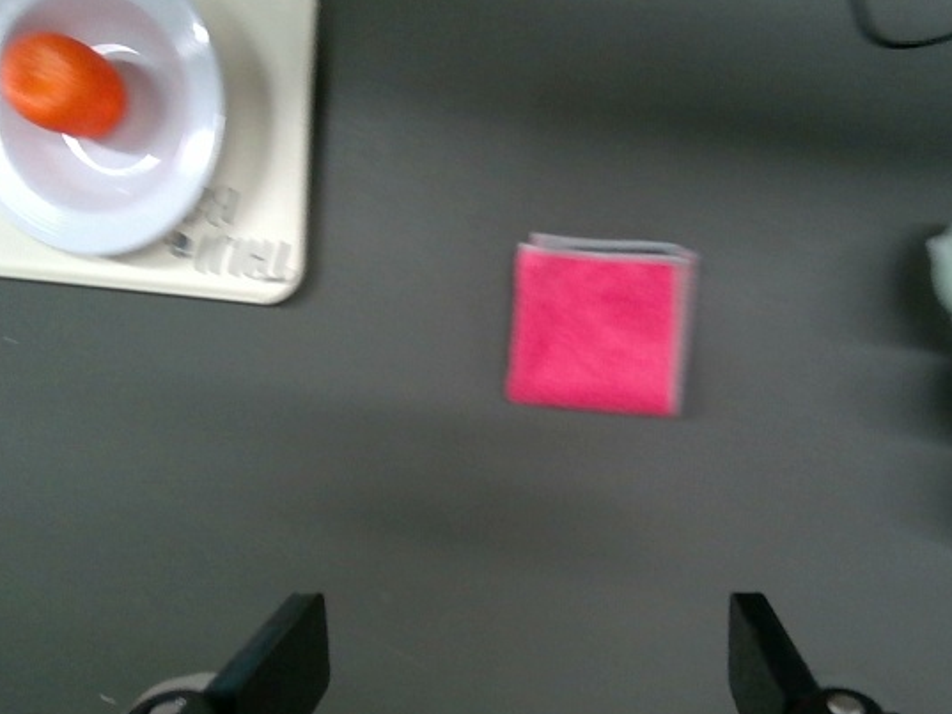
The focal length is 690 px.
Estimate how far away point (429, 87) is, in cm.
49.6
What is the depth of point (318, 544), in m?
0.554
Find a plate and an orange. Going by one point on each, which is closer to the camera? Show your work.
Plate: pixel (100, 199), depth ≈ 54.2 cm
Orange: pixel (61, 84), depth ≈ 47.5 cm
Depths: 47.5 < 54.2
Answer: orange
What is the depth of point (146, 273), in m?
0.545
